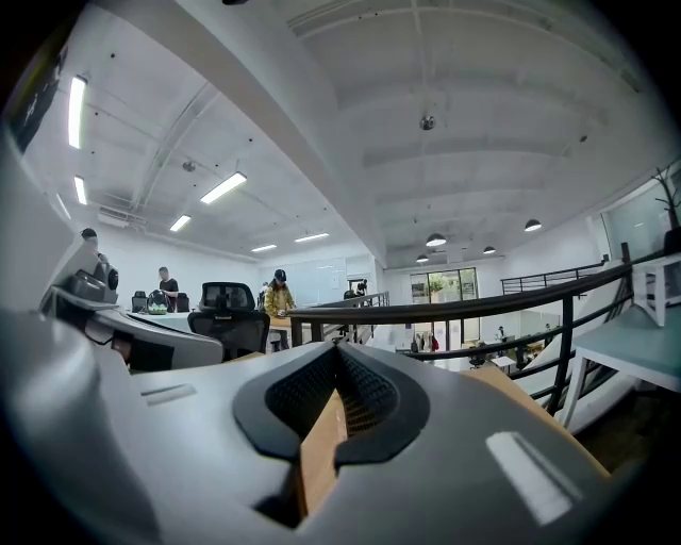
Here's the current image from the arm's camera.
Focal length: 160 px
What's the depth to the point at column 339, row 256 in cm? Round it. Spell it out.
Five hundred ninety-six centimetres

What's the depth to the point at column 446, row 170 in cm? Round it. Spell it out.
Three hundred eight centimetres

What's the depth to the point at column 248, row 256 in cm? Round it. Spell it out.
Six hundred fifty centimetres

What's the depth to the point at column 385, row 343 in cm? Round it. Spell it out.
Three hundred thirteen centimetres

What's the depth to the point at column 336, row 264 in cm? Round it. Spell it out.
Five hundred ninety centimetres

